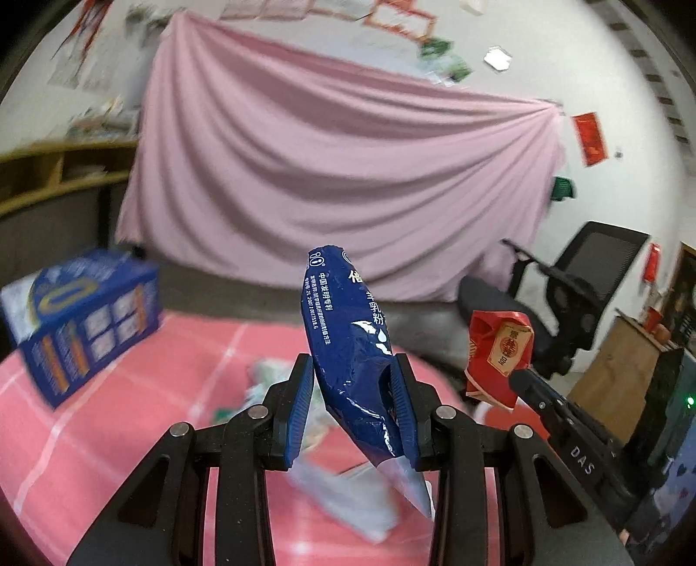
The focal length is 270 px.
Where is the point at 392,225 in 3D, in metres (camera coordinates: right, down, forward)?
(0.169, -0.270, 1.003)

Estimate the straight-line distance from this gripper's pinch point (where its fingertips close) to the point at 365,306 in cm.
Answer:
3.1

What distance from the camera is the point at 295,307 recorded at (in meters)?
1.190

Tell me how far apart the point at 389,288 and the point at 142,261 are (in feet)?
3.793

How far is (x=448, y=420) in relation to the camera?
0.073m

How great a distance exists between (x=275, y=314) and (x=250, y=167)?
65.5 centimetres

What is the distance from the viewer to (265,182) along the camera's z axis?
0.876 metres

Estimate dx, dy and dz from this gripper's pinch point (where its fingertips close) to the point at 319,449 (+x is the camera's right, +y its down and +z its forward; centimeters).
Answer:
(-2.6, 10.3, 8.0)

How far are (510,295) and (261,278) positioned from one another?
3.410ft

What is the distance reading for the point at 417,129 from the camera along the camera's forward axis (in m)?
0.851

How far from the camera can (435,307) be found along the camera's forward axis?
1.221 m

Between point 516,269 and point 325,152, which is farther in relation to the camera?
point 516,269

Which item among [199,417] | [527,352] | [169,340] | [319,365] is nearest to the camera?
[319,365]

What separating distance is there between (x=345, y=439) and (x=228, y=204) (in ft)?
2.989

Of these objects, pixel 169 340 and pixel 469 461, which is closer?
pixel 469 461

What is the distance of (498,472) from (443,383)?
0.328 m

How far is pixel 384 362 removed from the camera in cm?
11.8

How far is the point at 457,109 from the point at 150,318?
3.788ft

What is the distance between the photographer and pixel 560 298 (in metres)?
0.815

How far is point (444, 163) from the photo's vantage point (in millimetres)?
902

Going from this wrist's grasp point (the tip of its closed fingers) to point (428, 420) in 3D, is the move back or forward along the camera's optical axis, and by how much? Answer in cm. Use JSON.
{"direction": "back", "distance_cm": 5.4}

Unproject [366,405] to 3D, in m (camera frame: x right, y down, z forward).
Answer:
(0.007, 0.046, 0.106)

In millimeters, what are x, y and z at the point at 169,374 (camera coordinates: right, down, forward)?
(-180, 79, 216)

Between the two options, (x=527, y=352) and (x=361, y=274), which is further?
(x=361, y=274)

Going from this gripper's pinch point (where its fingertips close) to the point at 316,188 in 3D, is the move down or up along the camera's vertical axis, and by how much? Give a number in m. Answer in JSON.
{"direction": "up", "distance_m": 0.417}

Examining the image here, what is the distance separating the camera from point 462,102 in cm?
79.9

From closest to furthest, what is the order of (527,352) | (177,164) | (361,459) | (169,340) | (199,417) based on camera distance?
(527,352)
(199,417)
(361,459)
(169,340)
(177,164)
